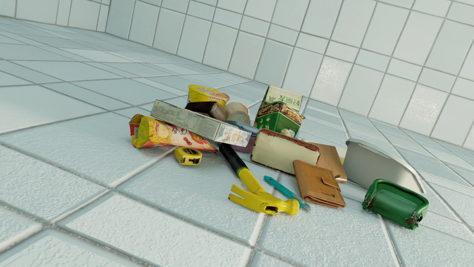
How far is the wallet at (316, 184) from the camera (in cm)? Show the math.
Edges: (293, 161), (345, 205)
Real span ≈ 16.0 cm
Apparent span = √((345 - 293)² + (205 - 161)²) = 68 px
Focal length ≈ 340 px
Depth = focal length × real span / apparent span = 340 × 16.0 / 68 = 80.0 cm
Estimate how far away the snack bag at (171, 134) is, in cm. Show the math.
Edges: (131, 142), (216, 147)
Real span ≈ 20.3 cm
Apparent span = √((216 - 131)² + (147 - 142)²) = 85 px
Depth = focal length × real span / apparent span = 340 × 20.3 / 85 = 81.2 cm
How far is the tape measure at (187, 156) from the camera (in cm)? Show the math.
Edges: (174, 153), (201, 156)
Real span ≈ 6.1 cm
Apparent span = √((201 - 174)² + (156 - 153)²) = 27 px
Depth = focal length × real span / apparent span = 340 × 6.1 / 27 = 76.8 cm
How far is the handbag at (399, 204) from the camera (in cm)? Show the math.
Edges: (367, 190), (425, 215)
Real span ≈ 14.5 cm
Apparent span = √((425 - 367)² + (215 - 190)²) = 63 px
Depth = focal length × real span / apparent span = 340 × 14.5 / 63 = 78.3 cm
